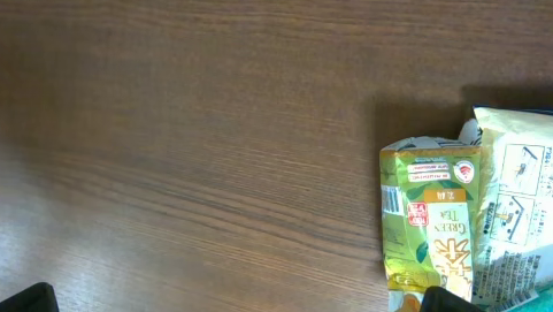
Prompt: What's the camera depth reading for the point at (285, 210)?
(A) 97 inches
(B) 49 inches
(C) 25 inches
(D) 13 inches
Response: D

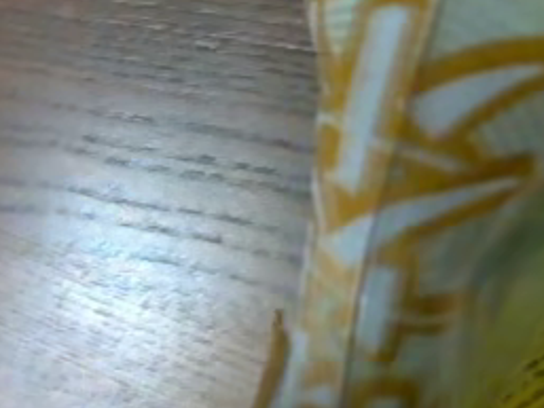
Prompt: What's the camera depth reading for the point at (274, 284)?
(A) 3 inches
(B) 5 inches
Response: B

